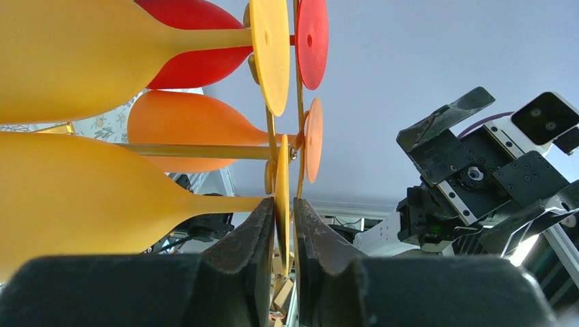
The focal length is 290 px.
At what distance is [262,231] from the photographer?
0.317ft

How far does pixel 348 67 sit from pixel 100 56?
23.53 inches

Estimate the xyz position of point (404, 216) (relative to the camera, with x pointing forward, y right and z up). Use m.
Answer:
(0.448, 0.174, -0.076)

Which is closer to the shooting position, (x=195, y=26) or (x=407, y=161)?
(x=195, y=26)

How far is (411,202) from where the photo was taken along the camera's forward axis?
42.0 cm

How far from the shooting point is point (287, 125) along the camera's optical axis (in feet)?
2.596

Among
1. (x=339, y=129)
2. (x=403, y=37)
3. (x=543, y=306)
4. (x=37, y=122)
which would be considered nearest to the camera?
(x=543, y=306)

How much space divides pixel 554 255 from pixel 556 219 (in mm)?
2770

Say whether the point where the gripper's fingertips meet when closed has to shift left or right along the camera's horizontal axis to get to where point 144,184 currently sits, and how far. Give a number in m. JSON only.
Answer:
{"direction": "left", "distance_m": 0.079}

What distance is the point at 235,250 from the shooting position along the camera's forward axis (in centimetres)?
7.9

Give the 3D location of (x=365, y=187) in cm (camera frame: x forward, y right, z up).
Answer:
(87.1, 22.1, -6.1)

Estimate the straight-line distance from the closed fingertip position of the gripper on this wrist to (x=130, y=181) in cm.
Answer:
8.6

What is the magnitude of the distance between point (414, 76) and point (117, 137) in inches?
23.73

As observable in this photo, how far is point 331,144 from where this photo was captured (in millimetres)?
802

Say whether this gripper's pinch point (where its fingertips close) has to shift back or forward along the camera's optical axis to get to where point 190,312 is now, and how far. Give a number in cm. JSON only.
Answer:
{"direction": "back", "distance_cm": 11.3}

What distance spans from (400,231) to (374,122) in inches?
13.99

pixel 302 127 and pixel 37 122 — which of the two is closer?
pixel 37 122

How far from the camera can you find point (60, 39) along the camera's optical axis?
0.415 feet

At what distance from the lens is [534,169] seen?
0.272 m

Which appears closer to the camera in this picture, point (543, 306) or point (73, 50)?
point (543, 306)

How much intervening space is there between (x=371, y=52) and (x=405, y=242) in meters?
0.411

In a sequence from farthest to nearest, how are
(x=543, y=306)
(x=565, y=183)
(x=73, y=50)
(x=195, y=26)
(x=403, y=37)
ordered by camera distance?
1. (x=403, y=37)
2. (x=565, y=183)
3. (x=195, y=26)
4. (x=73, y=50)
5. (x=543, y=306)

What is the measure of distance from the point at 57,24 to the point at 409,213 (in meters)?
0.429

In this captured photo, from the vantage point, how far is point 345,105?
72.3cm

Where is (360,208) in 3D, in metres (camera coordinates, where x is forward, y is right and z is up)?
(0.901, 0.214, -0.130)

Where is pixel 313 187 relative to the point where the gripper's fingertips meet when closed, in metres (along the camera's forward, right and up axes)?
(0.764, 0.071, -0.047)

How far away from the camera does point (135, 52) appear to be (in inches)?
5.57
